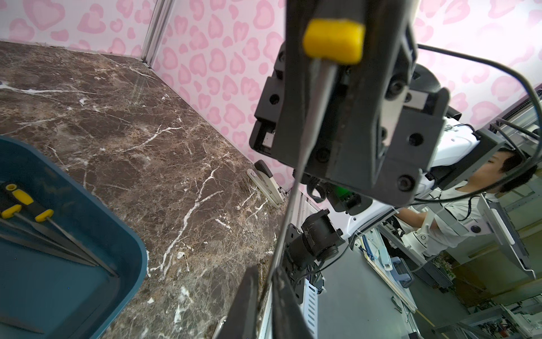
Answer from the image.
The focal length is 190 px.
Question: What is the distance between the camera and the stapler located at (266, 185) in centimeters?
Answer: around 60.7 cm

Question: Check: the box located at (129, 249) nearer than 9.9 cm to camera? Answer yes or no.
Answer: no

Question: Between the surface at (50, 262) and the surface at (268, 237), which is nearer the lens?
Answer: the surface at (50, 262)

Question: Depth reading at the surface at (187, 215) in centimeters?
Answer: around 38.2 cm

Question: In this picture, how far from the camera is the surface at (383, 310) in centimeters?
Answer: around 58.0 cm

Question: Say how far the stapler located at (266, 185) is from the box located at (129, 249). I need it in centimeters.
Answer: around 40.9 cm

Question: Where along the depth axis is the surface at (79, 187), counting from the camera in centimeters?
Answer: around 23.6 cm

